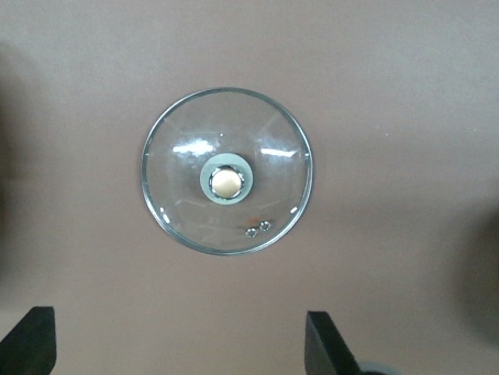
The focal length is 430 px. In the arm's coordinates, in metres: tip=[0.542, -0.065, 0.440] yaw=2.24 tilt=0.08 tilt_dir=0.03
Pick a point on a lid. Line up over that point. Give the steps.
Lid: at (228, 160)
Where the gripper would land: (214, 175)
Error right in the picture ≈ 0.018 m
Error up in the picture ≈ 0.019 m
Picture right, in the arm's axes = (cos(yaw), sin(yaw)) = (cos(2.24), sin(2.24)) = (-0.620, 0.784)
Picture up, in the arm's axes = (-sin(yaw), cos(yaw)) = (-0.784, -0.620)
Move = error right × picture right + error up × picture up = 0.018 × (-0.620, 0.784) + 0.019 × (-0.784, -0.620) = (-0.026, 0.002) m
Target = tip + move = (0.542, -0.065) + (-0.026, 0.002) = (0.516, -0.063) m
Distance to move = √((-0.026)² + 0.002²) = 0.026 m
Lined up before moving (within 0.02 m)? 0.026 ≥ 0.02, so no
